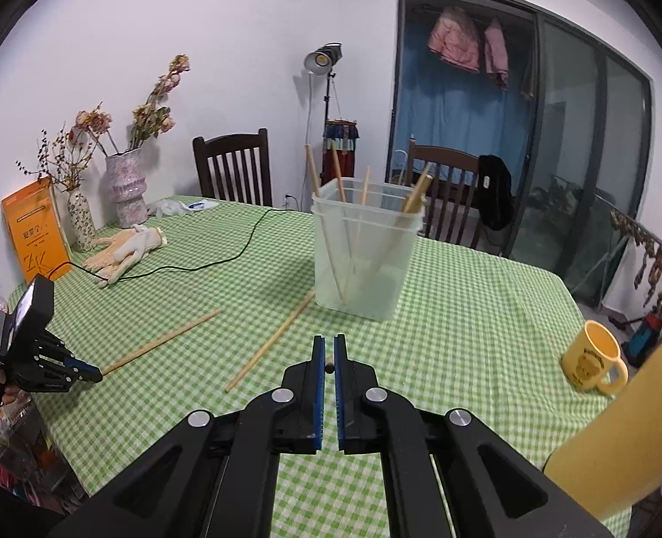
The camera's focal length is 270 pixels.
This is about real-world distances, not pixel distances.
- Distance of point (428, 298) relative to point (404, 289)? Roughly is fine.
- Close to 0.05 m.
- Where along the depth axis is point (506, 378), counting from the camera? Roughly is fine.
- Approximately 0.30 m.
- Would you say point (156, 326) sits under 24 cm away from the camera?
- Nope
